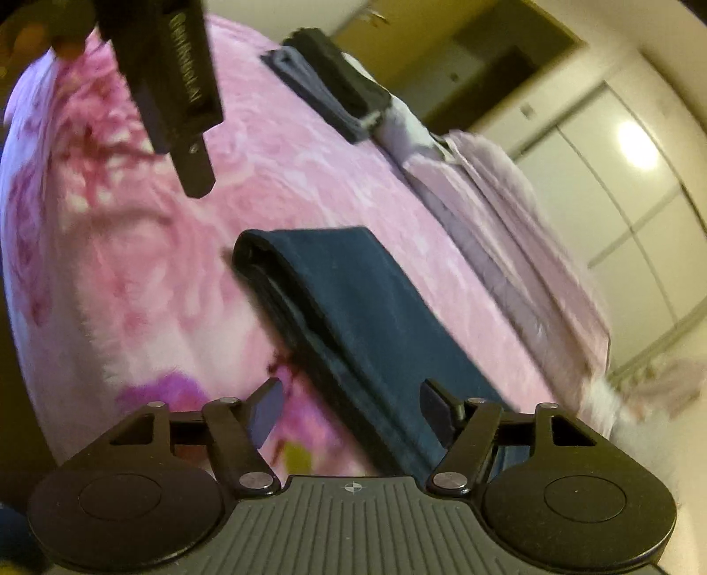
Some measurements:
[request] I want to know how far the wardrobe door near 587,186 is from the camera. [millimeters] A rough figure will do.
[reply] 1671 mm
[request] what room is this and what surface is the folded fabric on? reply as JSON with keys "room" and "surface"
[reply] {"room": "bedroom", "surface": "bed with a pink floral cover"}
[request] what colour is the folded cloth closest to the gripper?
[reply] Dark navy blue
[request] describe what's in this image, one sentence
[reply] A gripper's wrist camera looks across a bed with a folded piece of fabric in front of the jaws, more folded fabric further back, and a doorway and pale cabinets in the background.
